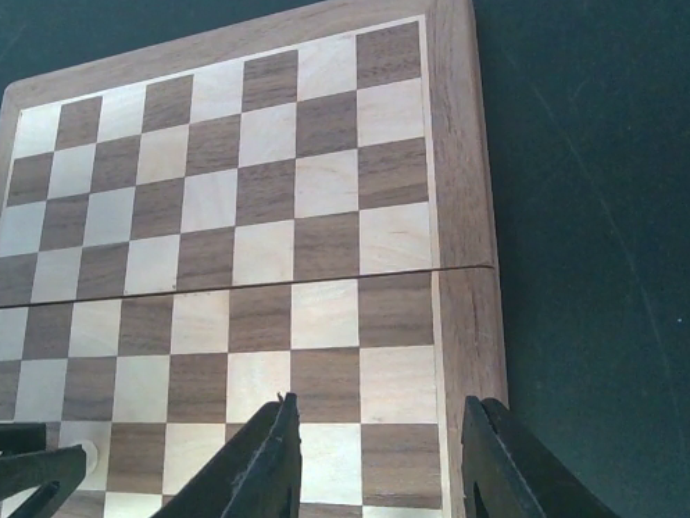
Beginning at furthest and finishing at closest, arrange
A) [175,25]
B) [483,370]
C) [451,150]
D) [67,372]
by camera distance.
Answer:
[175,25], [67,372], [451,150], [483,370]

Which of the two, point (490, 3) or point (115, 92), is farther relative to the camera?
point (115, 92)

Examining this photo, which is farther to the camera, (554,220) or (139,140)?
(139,140)

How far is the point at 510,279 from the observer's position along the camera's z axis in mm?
229

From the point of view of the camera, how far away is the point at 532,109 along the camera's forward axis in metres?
0.242

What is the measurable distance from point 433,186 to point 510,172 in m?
0.041

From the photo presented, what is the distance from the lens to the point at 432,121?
0.759 ft

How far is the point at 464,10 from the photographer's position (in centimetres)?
23.9

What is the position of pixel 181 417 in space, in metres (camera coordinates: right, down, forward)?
(-0.072, 0.069, 0.243)

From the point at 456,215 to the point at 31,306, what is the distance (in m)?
0.227

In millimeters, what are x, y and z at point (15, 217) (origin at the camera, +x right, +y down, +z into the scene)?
(-185, -24, 310)

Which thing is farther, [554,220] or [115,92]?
[115,92]

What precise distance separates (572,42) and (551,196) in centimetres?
7.6

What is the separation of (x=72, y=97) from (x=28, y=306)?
122 mm

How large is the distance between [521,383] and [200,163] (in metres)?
0.181

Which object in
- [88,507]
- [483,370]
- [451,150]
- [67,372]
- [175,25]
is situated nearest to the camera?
[483,370]

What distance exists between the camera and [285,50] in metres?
0.269

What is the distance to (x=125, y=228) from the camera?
279 mm

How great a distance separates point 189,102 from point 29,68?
0.565ft

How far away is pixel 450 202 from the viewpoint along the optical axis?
22.0 centimetres

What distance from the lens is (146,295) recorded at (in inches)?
10.43

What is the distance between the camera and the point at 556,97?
23.9 cm

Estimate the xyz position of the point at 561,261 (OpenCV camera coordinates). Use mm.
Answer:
(90, 1, 223)
